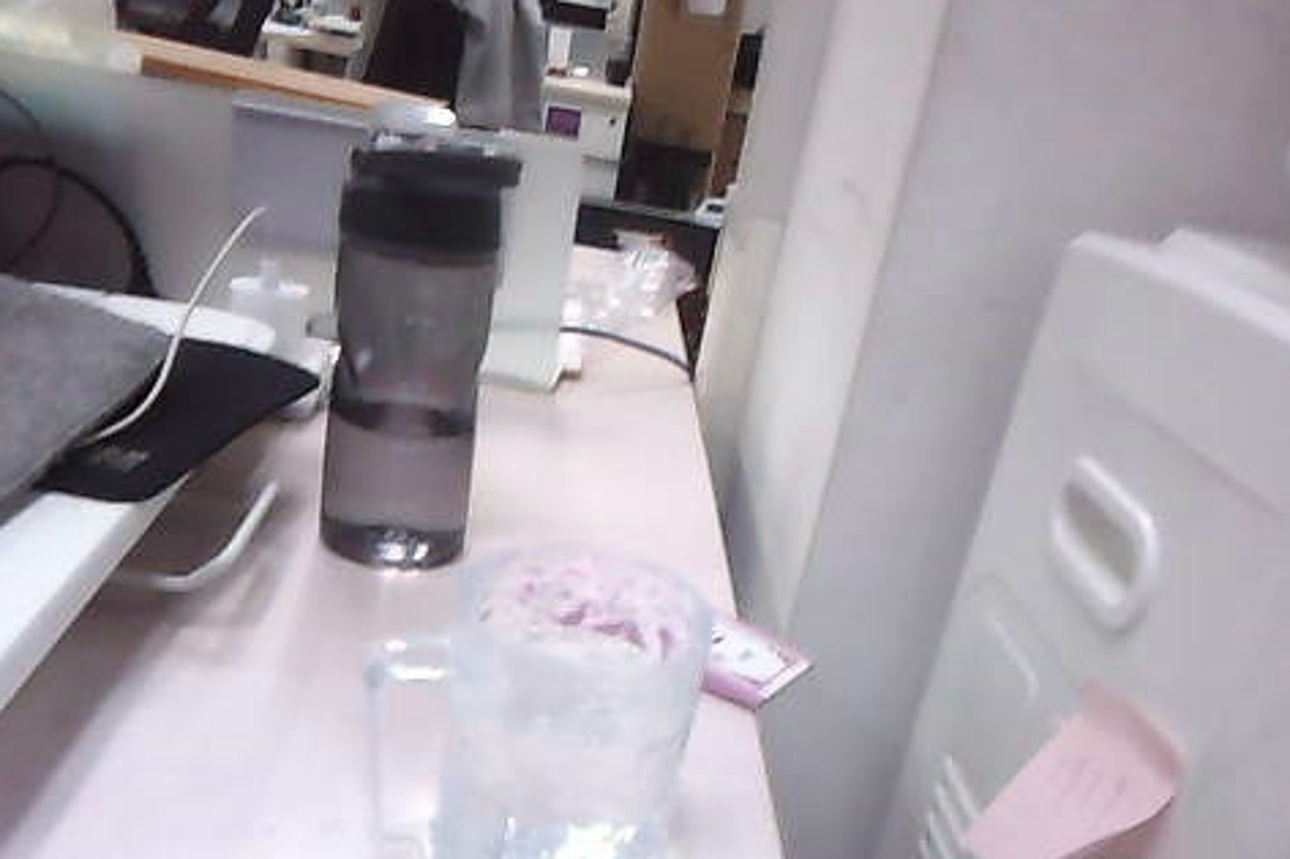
**Question:** Check this for me: is the dark bottle narrower than 3.8 centimeters? Yes or no?
**Answer:** no

**Question:** Which direction must the dark bottle be moved, horizontally, to be centred in the photograph?
**Answer:** right

